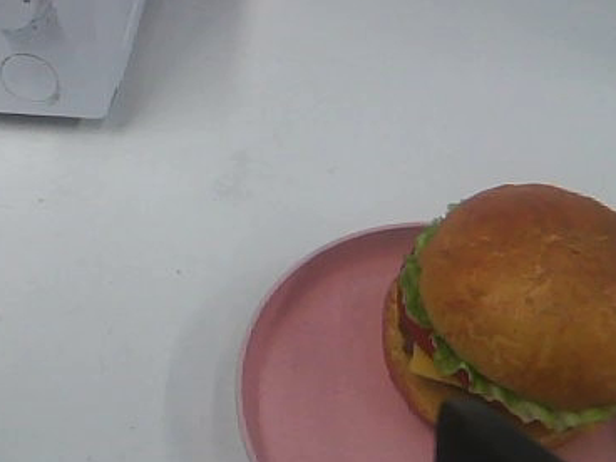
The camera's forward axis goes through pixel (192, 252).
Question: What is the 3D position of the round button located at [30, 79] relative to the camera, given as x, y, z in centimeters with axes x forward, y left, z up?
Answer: (51.6, 10.0, 10.5)

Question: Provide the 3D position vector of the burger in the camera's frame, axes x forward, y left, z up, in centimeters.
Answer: (35.3, -14.2, -2.2)

